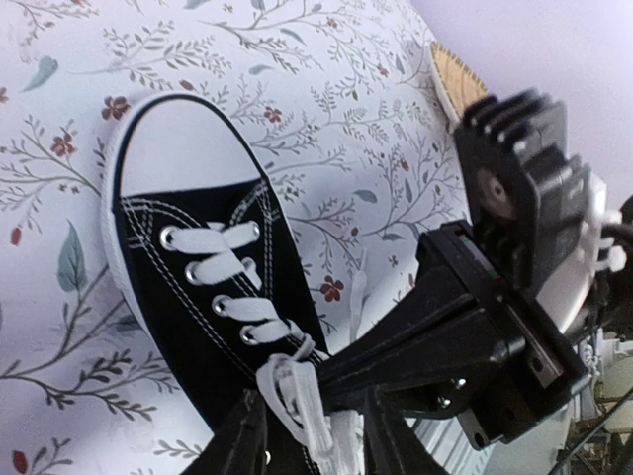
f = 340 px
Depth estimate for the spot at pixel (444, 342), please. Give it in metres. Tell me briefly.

The distance between the lens and the spot at pixel (444, 342) is 0.111 metres.

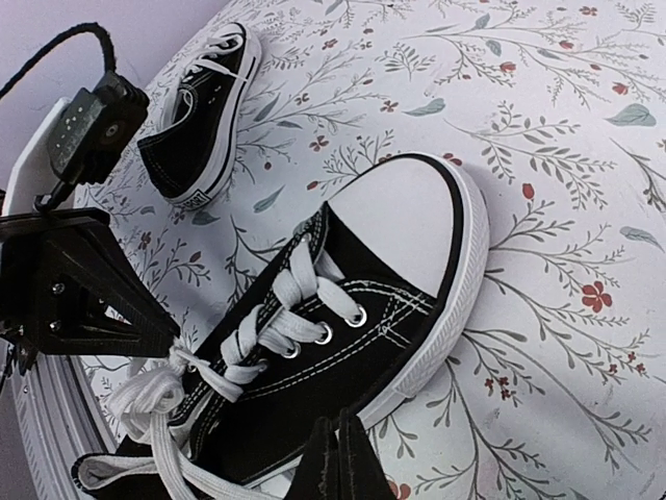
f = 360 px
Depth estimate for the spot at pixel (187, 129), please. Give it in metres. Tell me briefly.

The distance between the lens and the spot at pixel (187, 129) is 0.244 metres.

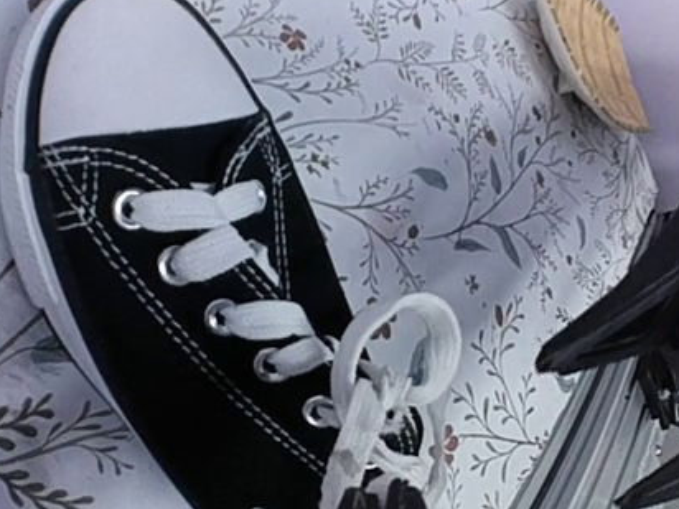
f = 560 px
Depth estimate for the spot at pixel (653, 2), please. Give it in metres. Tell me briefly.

The distance between the lens and the spot at pixel (653, 2) is 0.508 metres.

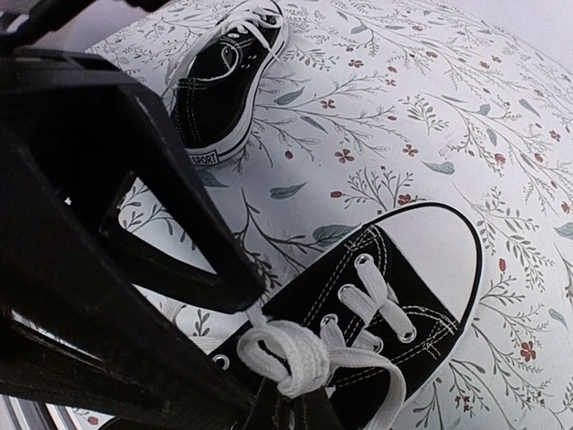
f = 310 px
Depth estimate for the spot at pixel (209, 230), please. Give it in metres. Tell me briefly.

The distance between the lens and the spot at pixel (209, 230) is 0.093 metres.

